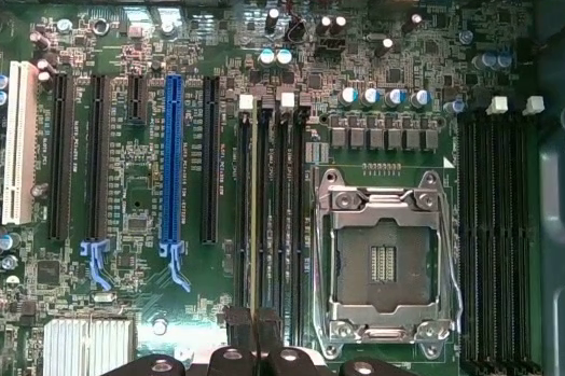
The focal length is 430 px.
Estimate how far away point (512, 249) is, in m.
0.234
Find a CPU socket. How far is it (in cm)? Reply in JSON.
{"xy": [382, 261], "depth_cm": 23.2}
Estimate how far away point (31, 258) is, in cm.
23.0
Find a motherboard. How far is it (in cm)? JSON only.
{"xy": [188, 164], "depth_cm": 23.5}
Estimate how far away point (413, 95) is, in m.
0.238
